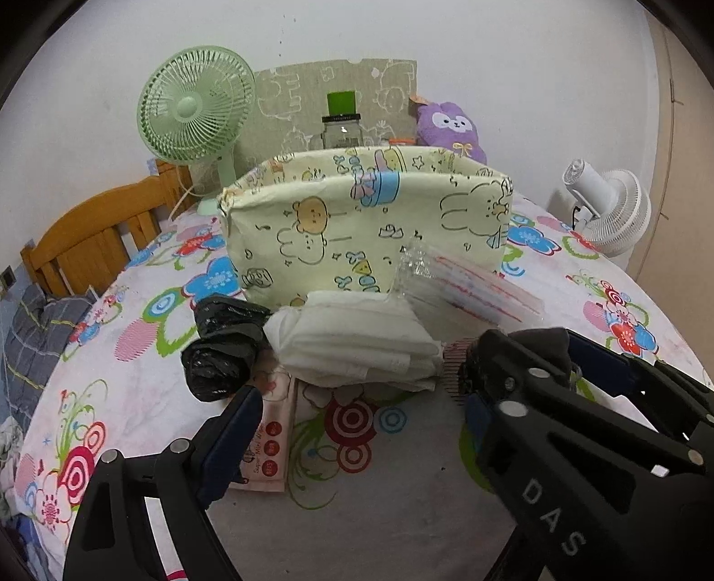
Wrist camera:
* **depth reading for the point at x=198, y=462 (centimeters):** 6.0
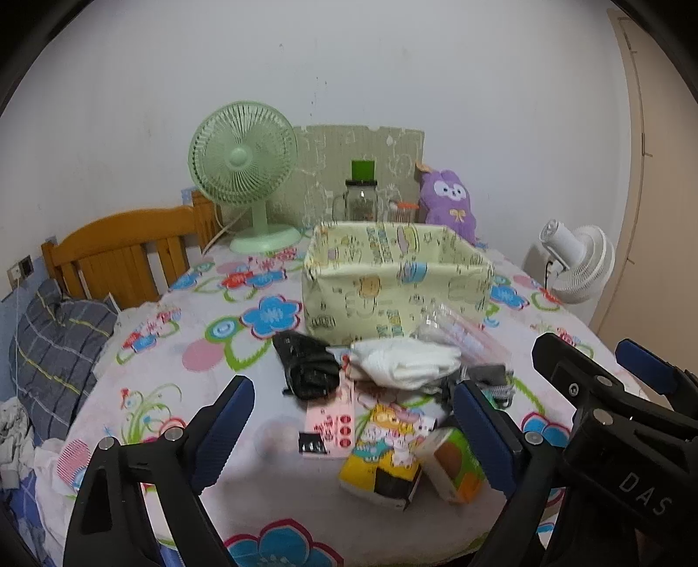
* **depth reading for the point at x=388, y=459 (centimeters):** 15.7
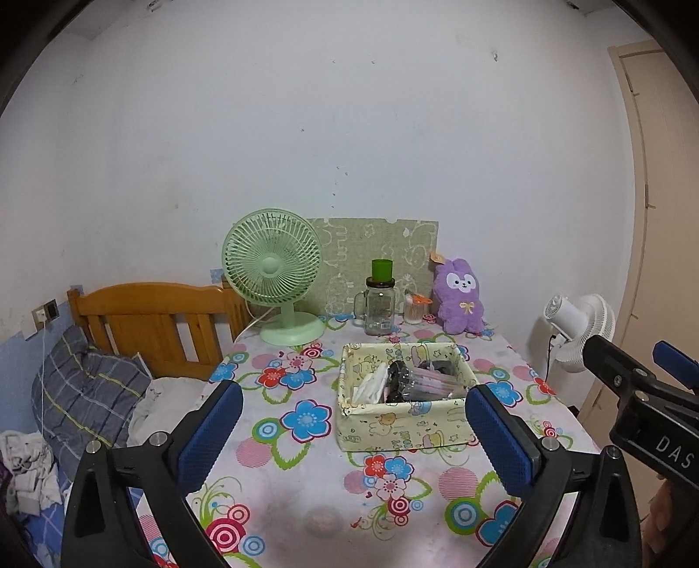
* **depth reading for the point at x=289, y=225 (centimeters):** 50.3
